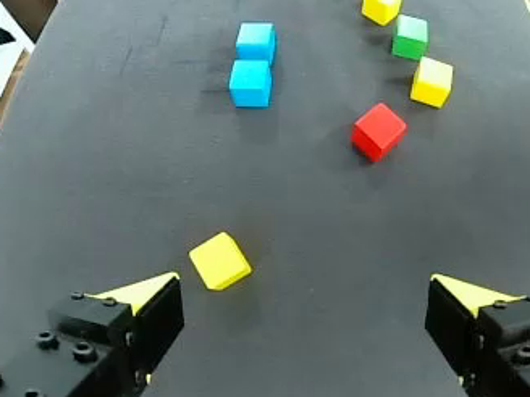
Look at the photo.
Q: Assuming the yellow cube at pixel <220, 262> stays put, should the red cube at pixel <378, 128> be carried down or up in the picture to reach it?
A: down
Q: Which vertical direction in the image is the blue cube at pixel <249, 75> from the yellow cube at pixel <220, 262>? Answer up or down.
A: up
Q: In the photo, does the green cube at pixel <411, 31> lie right or left of the blue cube at pixel <249, 75>?
A: right
